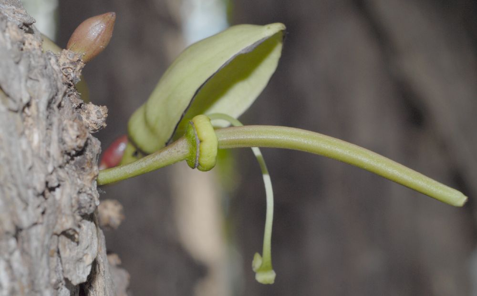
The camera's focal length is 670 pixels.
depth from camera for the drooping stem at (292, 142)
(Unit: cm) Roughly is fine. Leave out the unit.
12

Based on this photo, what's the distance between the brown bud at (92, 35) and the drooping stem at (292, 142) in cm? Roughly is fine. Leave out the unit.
4

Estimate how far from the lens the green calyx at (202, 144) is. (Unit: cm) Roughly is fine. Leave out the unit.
12

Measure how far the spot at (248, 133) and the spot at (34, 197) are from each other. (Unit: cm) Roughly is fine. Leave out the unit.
4

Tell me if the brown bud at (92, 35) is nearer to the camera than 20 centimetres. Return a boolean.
True

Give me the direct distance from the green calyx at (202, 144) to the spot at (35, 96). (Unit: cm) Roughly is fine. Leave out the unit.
3

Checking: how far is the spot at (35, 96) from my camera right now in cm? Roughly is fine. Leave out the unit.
11

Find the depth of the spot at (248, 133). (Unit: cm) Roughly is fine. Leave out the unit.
12

